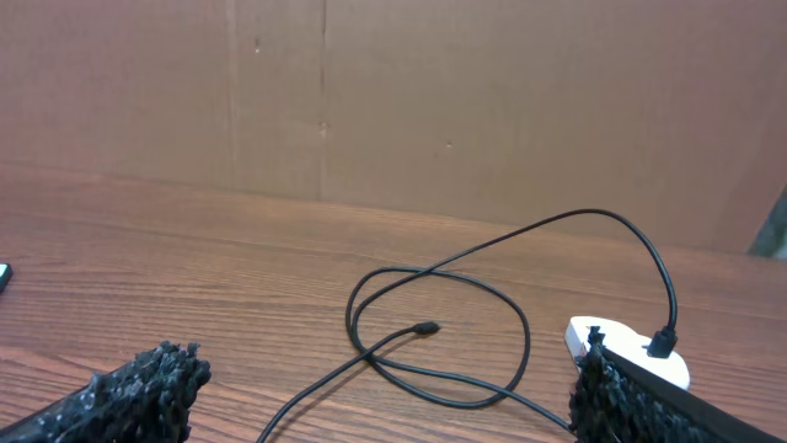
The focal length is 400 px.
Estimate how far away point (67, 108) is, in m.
0.65
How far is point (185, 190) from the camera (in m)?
0.65
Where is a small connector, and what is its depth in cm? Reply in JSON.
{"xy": [665, 339], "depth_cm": 28.3}
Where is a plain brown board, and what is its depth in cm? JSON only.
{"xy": [523, 110], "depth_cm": 56.0}
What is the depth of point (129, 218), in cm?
54.4
